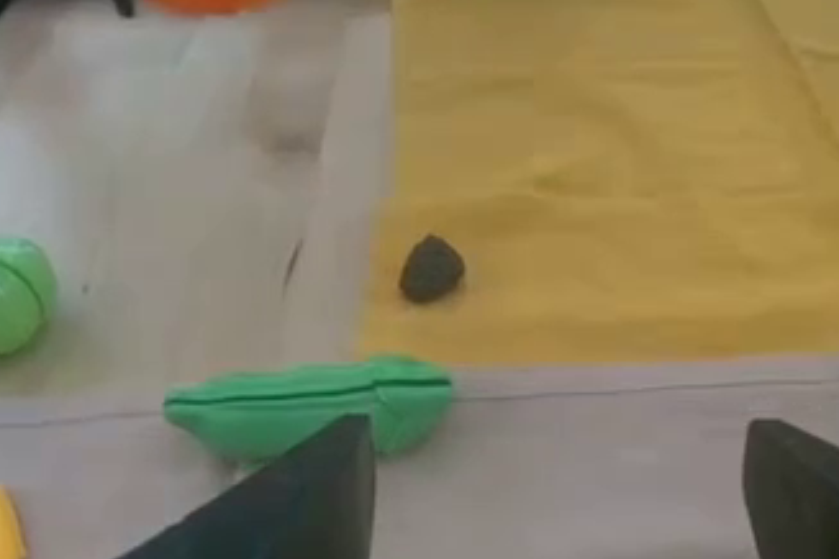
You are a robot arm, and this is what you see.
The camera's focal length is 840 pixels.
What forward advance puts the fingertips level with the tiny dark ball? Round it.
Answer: about 23 cm
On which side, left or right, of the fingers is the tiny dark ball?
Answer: left
